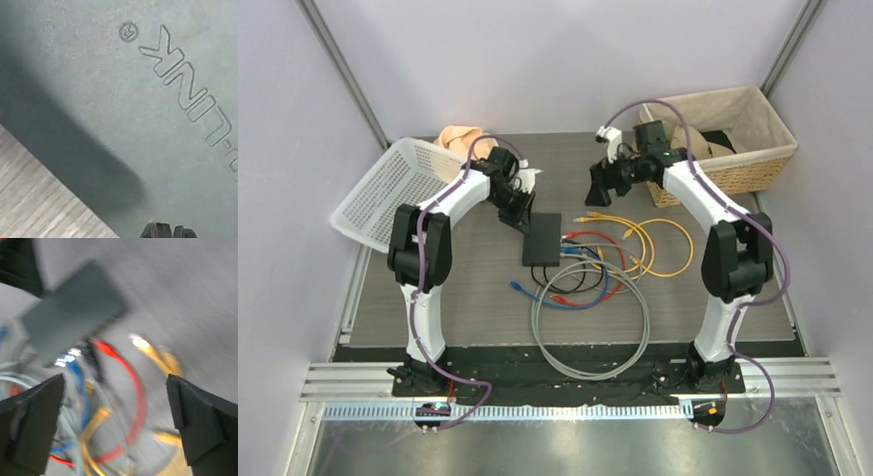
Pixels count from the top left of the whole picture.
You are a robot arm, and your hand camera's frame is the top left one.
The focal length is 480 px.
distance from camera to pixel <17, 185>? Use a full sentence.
Pixel <17, 185> appears at a camera distance of 0.180 m.
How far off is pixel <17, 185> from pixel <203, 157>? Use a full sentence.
In the real scene, pixel <203, 157> and pixel <17, 185> are separated by 0.069 m, point to point.
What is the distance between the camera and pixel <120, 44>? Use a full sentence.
In camera coordinates, pixel <120, 44> has a depth of 0.145 m.
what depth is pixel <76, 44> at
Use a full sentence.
The camera is separated from pixel <76, 44> by 0.141 m.
